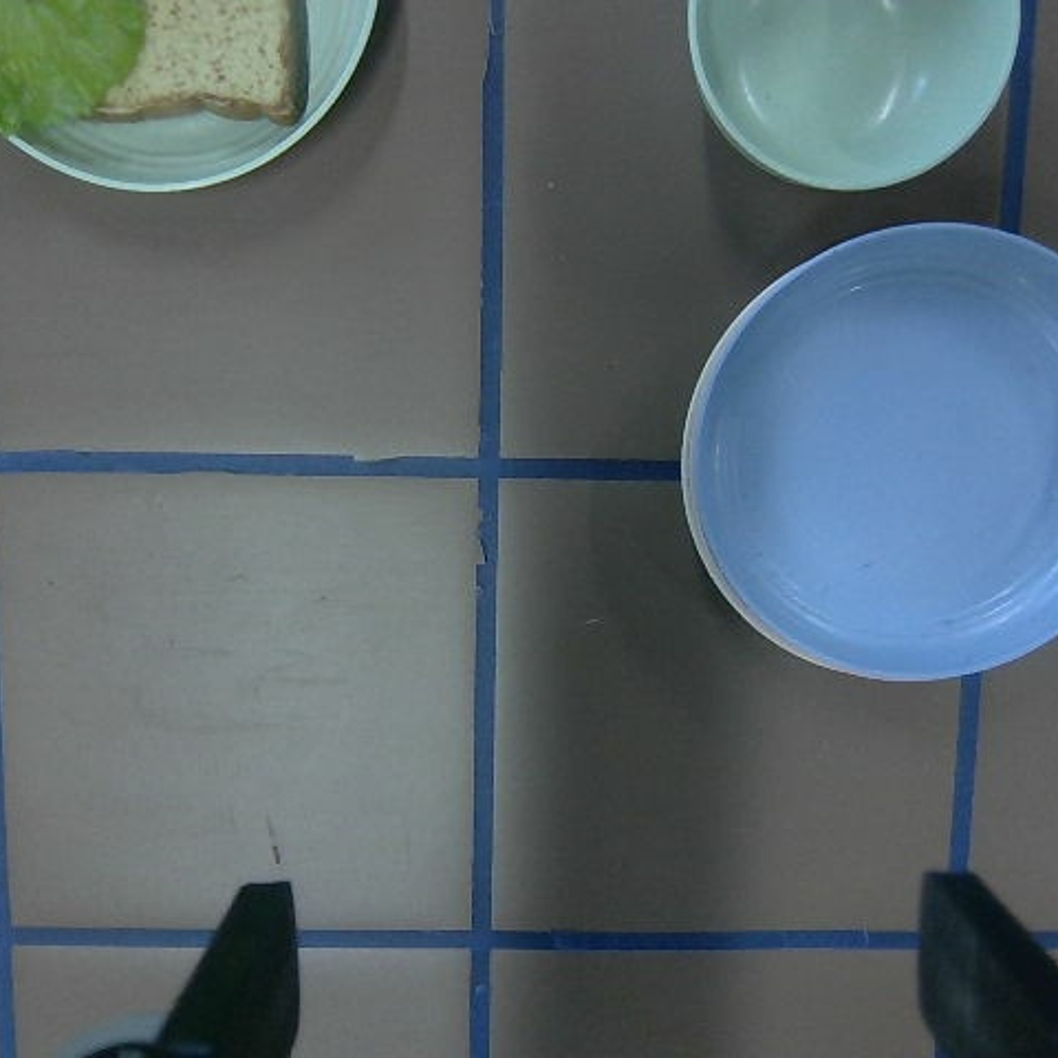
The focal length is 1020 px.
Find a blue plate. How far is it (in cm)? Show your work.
Pixel: (924, 435)
Edges: (923, 225), (923, 677)
Apparent size = 677 - 225 = 452 px
Physical size: about 20.4 cm
Depth = focal length * physical size / apparent size = 1020 * 20.4 / 452 = 46.0 cm
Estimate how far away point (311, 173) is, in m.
0.472
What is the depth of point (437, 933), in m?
0.522
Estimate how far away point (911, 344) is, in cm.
48.0
